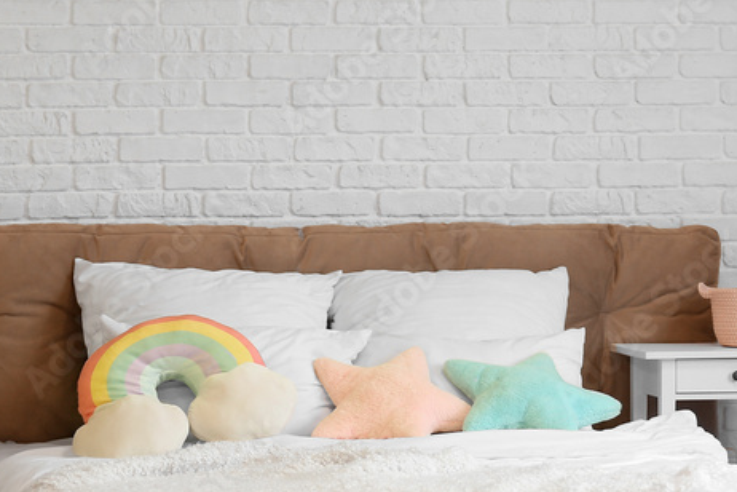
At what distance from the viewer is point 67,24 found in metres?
4.21

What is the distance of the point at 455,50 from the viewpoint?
441cm

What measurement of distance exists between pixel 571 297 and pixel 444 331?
0.50 metres

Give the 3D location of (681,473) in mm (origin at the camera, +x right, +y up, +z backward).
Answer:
(616, -448, -3163)

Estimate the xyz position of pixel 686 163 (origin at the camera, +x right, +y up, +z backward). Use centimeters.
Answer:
(88, 23, -451)

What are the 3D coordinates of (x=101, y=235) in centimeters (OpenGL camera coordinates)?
(-70, 3, -412)

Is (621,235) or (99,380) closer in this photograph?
(99,380)

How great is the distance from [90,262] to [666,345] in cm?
154

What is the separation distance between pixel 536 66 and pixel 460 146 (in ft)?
1.01

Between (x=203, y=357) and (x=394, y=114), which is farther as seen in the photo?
(x=394, y=114)

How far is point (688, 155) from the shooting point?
178 inches

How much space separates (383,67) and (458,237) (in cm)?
51

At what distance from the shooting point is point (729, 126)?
14.8 feet

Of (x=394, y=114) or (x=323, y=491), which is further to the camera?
(x=394, y=114)

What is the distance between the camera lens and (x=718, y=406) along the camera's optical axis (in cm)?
449

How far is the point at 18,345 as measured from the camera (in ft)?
13.3

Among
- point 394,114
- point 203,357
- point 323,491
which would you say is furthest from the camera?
point 394,114

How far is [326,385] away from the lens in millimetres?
3797

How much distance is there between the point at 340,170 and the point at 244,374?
909 mm

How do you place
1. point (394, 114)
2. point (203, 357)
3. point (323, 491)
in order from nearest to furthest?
1. point (323, 491)
2. point (203, 357)
3. point (394, 114)

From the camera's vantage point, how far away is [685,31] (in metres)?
4.51

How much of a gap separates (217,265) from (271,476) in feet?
3.63

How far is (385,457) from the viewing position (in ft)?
10.6
